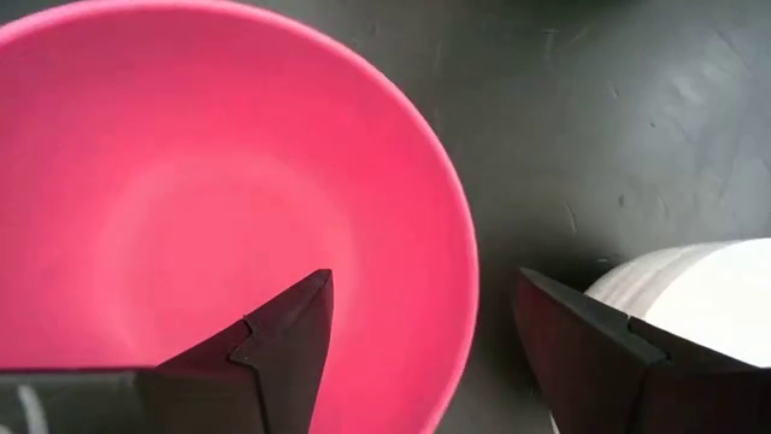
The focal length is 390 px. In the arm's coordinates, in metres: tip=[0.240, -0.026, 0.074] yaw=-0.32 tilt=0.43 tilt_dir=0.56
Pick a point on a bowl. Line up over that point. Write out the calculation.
Bowl: pixel (225, 163)
Going straight down, the gripper lands at: (390, 271)
Error right in the image ≈ -0.059 m
Error up in the image ≈ 0.041 m
Image right, in the arm's axes = (cos(yaw), sin(yaw)) = (cos(-0.32), sin(-0.32)) = (0.949, -0.315)
Image up, in the arm's axes = (-sin(yaw), cos(yaw)) = (0.315, 0.949)
Move = error right * image right + error up * image up = -0.059 * (0.949, -0.315) + 0.041 * (0.315, 0.949) = (-0.043, 0.057) m
Target = tip + move = (0.240, -0.026) + (-0.043, 0.057) = (0.197, 0.031) m
Distance to move = sqrt((-0.043)^2 + 0.057^2) = 0.071 m
Lined up to begin with (within 0.02 m)? 0.071 >= 0.02, so no
